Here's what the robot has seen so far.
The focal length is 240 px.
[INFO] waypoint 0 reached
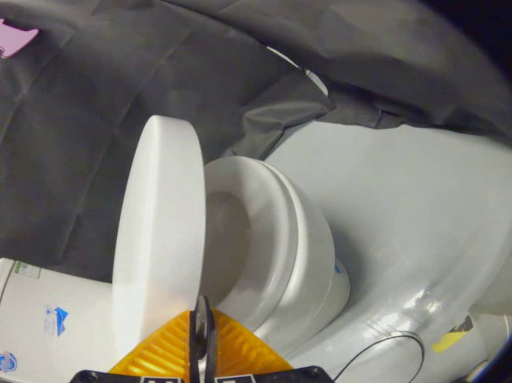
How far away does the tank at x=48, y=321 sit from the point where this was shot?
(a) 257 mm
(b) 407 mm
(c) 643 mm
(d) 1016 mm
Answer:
(a)
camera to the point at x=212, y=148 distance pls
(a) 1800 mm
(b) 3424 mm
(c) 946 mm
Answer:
(c)
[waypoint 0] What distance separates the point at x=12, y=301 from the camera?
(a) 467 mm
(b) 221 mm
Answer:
(b)
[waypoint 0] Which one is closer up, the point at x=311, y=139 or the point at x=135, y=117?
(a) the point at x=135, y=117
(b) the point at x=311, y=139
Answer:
(a)
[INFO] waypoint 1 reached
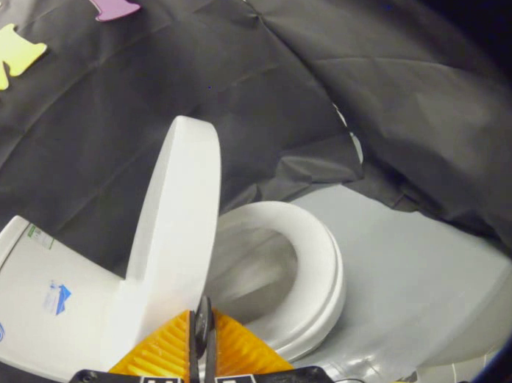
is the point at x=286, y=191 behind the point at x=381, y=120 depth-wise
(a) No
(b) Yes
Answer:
(b)
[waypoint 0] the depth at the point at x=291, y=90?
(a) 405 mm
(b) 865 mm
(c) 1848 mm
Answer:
(b)
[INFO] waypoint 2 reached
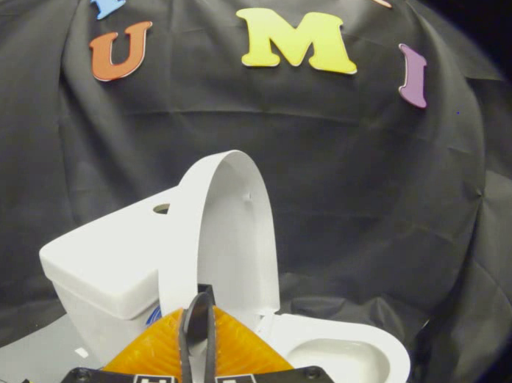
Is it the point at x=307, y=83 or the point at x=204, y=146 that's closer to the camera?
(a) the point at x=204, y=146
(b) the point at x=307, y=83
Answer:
(b)
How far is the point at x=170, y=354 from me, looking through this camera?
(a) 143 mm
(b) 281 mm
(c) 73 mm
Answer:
(c)
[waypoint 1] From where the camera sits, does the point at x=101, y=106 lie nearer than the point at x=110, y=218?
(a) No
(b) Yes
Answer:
(b)
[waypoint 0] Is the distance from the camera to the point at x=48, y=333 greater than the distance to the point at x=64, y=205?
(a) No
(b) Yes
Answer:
(a)
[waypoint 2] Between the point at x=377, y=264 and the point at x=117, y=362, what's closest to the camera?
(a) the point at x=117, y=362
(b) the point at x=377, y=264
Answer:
(a)
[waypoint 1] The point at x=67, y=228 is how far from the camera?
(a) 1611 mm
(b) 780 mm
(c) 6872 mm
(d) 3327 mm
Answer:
(b)
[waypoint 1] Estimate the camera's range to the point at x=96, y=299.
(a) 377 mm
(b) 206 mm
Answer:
(a)
